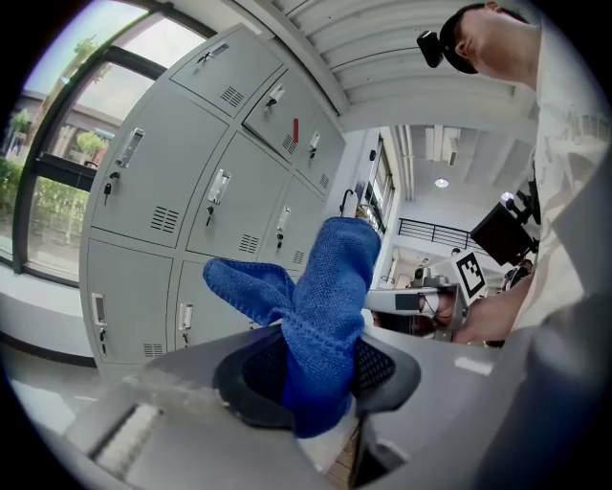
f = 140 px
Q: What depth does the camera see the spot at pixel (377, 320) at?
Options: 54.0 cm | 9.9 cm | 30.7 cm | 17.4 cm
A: 17.4 cm
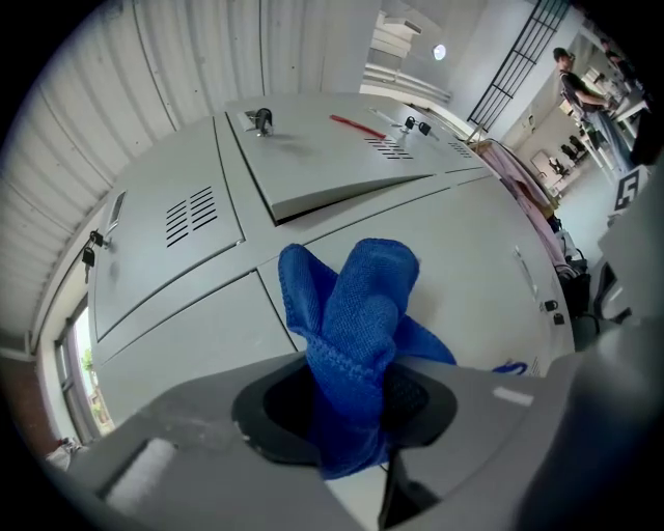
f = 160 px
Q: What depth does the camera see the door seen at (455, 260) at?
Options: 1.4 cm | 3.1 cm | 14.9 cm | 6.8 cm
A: 14.9 cm
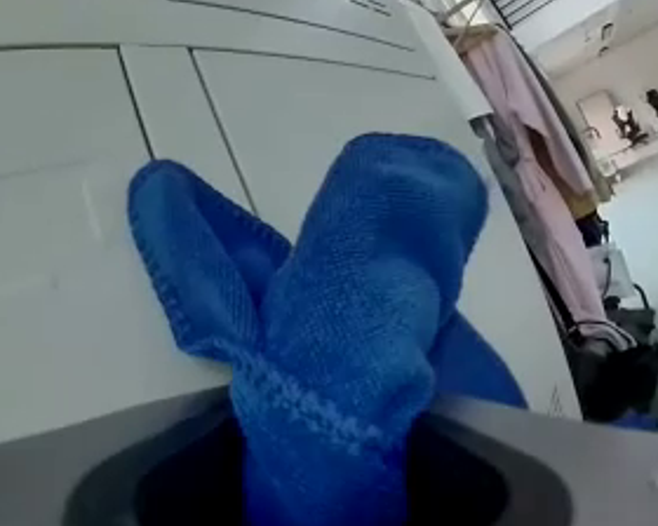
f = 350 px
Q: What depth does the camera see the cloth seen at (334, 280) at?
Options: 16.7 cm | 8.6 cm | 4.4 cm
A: 8.6 cm
